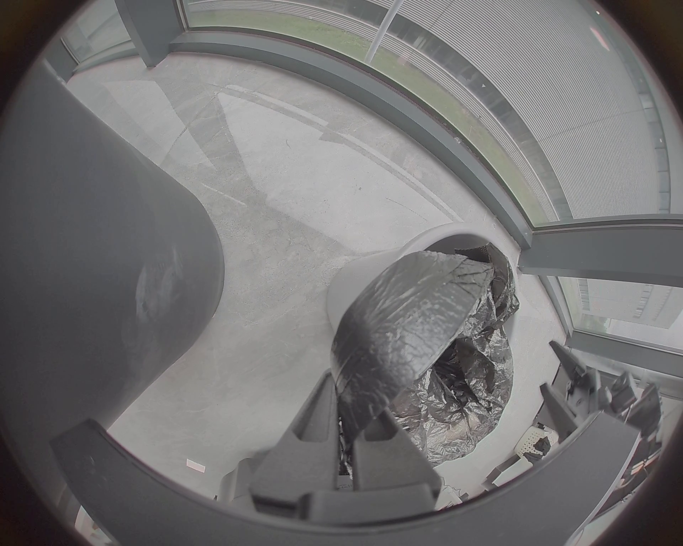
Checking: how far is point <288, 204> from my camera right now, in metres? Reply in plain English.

Point <288, 204> appears at a camera distance of 0.32m.

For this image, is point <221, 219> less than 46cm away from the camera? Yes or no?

yes

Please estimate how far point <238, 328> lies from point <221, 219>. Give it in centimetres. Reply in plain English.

As the crow flies, point <238, 328> to point <221, 219> is 20cm.

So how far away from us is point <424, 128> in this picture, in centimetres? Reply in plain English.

In camera coordinates, point <424, 128> has a depth of 33cm.

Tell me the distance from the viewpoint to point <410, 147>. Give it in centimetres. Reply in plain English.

Point <410, 147> has a depth from the camera of 36cm.

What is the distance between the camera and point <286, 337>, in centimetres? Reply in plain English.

Looking through the camera, point <286, 337> is about 33cm away.

